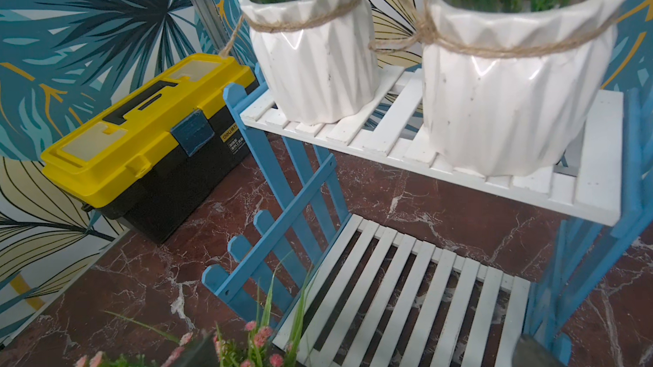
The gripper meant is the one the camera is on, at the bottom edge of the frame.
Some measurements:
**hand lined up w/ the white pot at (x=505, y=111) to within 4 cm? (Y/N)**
N

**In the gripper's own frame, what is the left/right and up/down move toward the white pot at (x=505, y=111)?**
It's 0.065 m right and 0.054 m up in the gripper's frame.

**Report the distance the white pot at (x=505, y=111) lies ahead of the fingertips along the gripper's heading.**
About 0.074 m, forward only.

